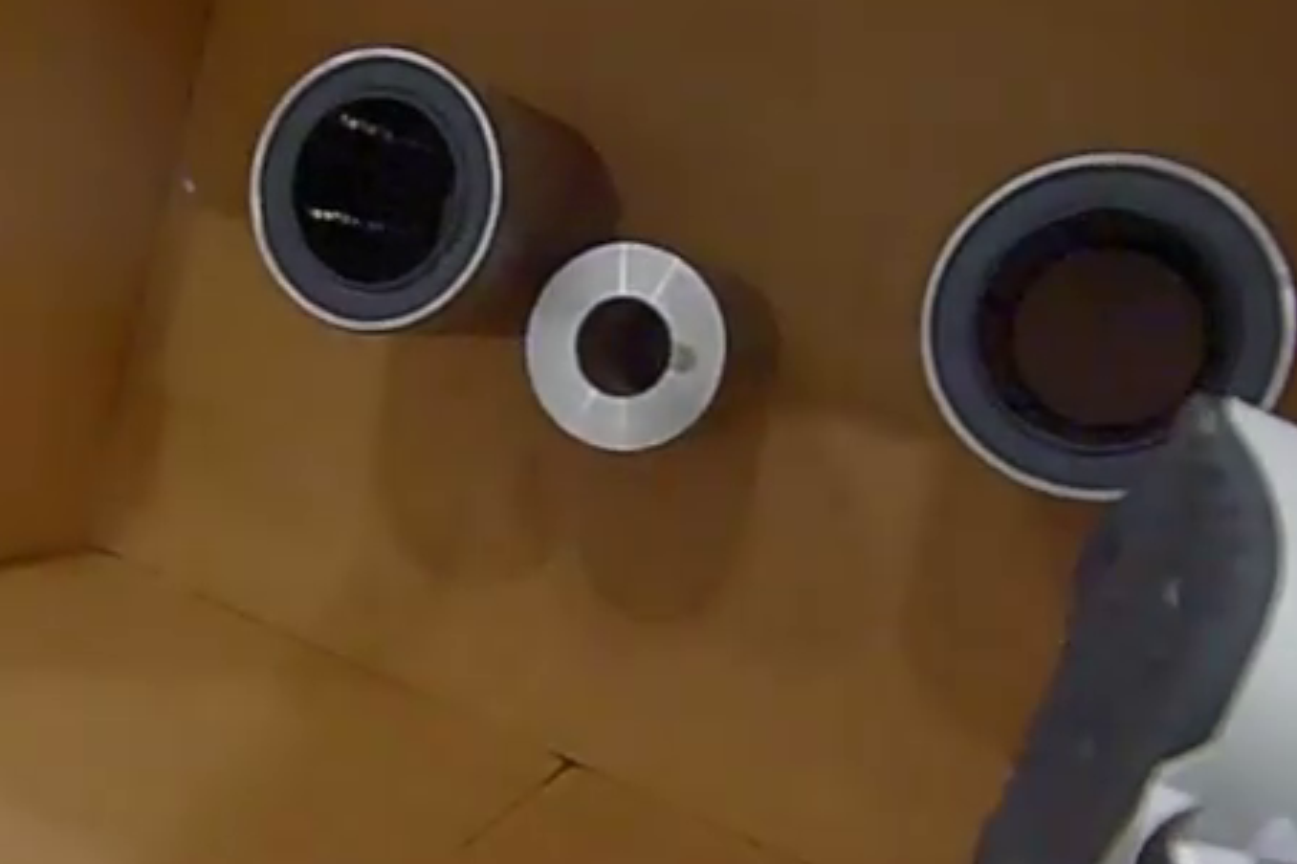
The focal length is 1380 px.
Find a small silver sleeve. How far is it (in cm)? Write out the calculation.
Pixel: (632, 345)
Edge pixels: (553, 273), (701, 421)
Size in the image = √((701 − 553)² + (421 − 273)²) = 209 px
True size ≈ 3.8 cm
Distance = focal length × true size / size in the image = 1380 × 3.8 / 209 = 25.1 cm
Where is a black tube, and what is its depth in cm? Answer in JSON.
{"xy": [380, 188], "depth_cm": 26.7}
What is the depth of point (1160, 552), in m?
0.097
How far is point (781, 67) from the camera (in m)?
0.282
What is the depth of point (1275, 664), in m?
0.080
